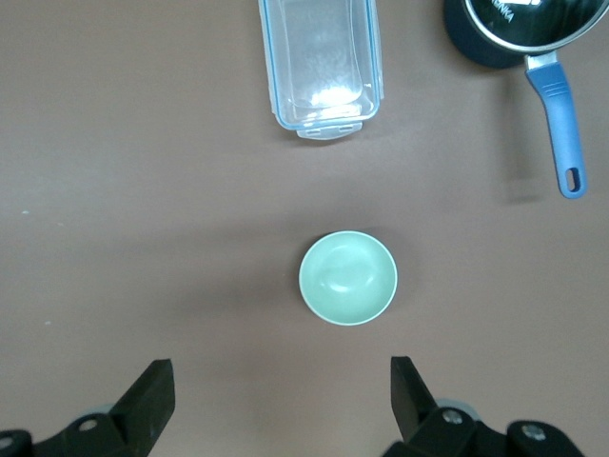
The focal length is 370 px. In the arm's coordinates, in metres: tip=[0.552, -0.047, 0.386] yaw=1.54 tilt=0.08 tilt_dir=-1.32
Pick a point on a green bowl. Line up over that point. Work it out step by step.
Green bowl: pixel (347, 280)
Where the gripper would land: (317, 233)
Gap right in the picture: about 0.045 m
Gap up in the picture: about -0.069 m
Picture right, in the arm's axes = (cos(yaw), sin(yaw)) = (cos(1.54), sin(1.54)) = (0.031, 1.000)
Picture up, in the arm's axes = (-sin(yaw), cos(yaw)) = (-1.000, 0.031)
Move = gap right * picture right + gap up * picture up = 0.045 * (0.031, 1.000) + (-0.069) * (-1.000, 0.031) = (0.070, 0.043) m
Target = tip + move = (0.552, -0.047) + (0.070, 0.043) = (0.622, -0.004) m
Distance to move = sqrt(0.070^2 + 0.043^2) = 0.082 m
Lined up before the move (within 0.02 m)? 0.082 >= 0.02, so no
